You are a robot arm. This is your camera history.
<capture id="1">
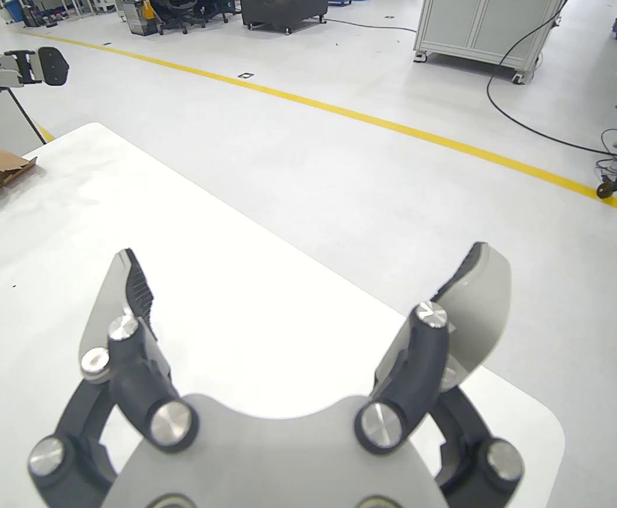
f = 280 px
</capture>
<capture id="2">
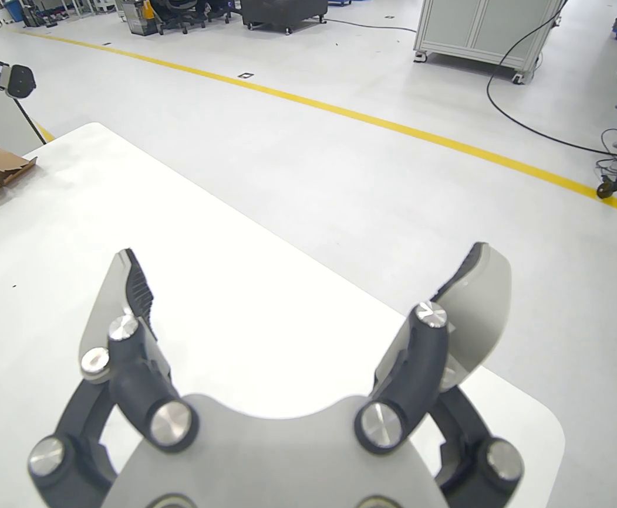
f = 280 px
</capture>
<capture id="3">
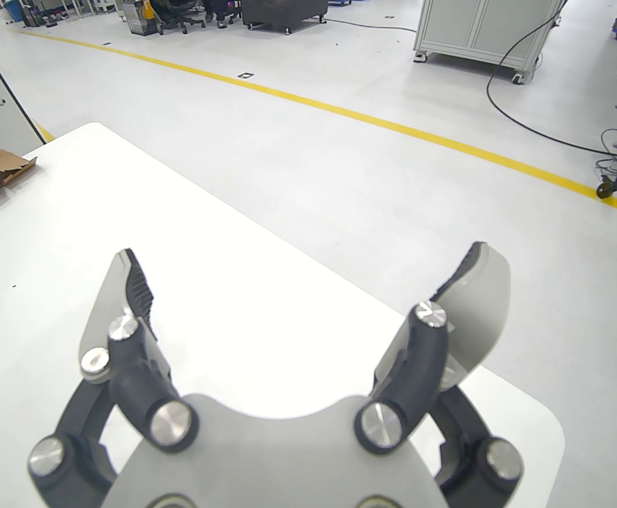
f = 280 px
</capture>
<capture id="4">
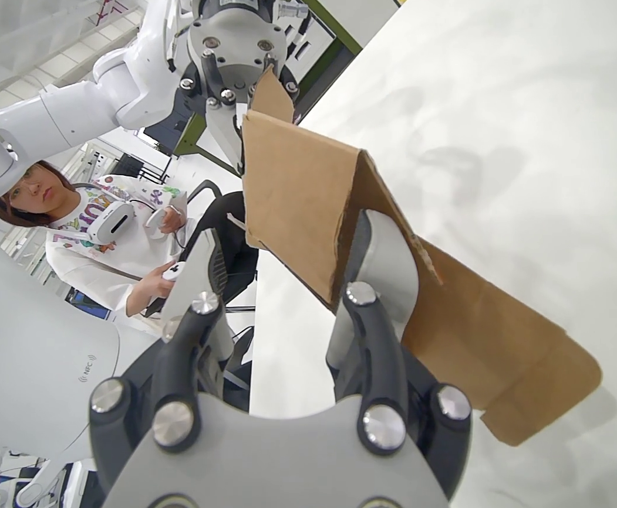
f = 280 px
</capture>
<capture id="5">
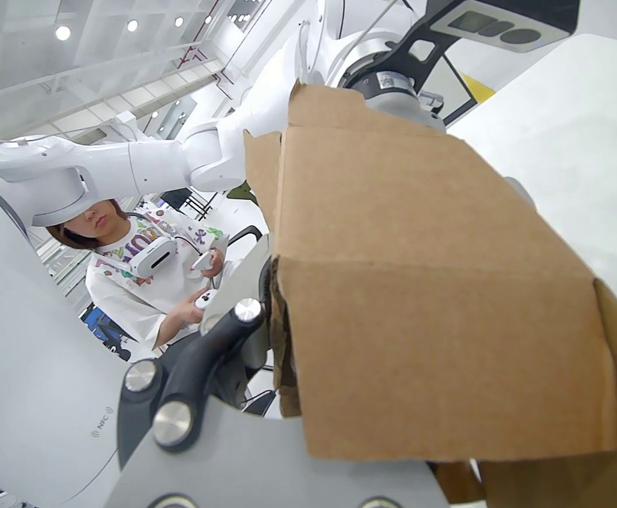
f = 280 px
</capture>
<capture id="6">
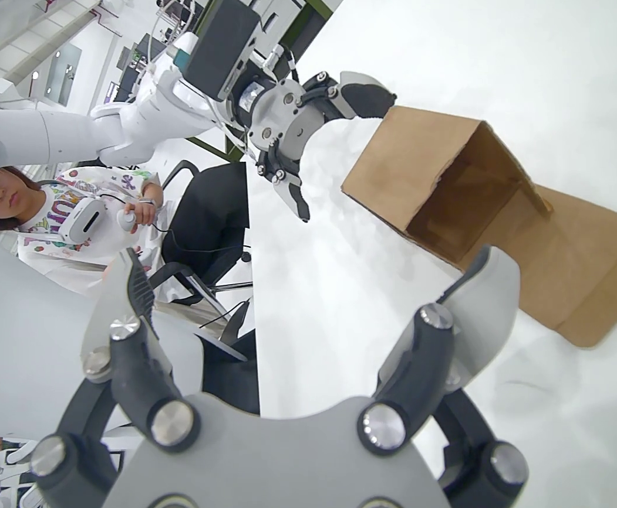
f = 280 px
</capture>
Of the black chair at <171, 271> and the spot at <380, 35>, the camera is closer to the spot at <380, 35>.
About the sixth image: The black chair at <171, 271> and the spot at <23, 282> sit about 1.5 feet from each other.
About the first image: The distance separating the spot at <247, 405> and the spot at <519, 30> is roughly 8.4 feet.
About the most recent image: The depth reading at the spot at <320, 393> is 1.0 feet.
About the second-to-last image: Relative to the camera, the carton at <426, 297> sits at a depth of 0.2 feet.
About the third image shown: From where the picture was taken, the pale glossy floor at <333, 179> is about 4.7 feet away.
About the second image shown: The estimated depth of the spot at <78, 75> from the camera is 7.4 feet.
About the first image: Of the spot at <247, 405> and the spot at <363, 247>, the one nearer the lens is the spot at <247, 405>.
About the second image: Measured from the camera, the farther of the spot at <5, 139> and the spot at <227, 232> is the spot at <5, 139>.
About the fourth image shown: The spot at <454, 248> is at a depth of 0.8 feet.
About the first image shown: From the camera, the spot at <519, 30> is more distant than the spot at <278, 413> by 4.5 feet.
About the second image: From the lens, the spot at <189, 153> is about 4.9 feet away.
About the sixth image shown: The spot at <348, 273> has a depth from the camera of 1.1 feet.
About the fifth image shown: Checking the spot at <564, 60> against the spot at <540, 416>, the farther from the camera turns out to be the spot at <564, 60>.
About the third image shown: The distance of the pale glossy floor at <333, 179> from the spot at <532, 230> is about 3.0 feet.
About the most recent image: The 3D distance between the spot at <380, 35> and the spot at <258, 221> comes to 1.2 feet.
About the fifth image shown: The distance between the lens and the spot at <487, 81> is 4.6 feet.
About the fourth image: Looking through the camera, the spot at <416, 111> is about 1.1 feet away.
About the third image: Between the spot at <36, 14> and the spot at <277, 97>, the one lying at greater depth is the spot at <36, 14>.
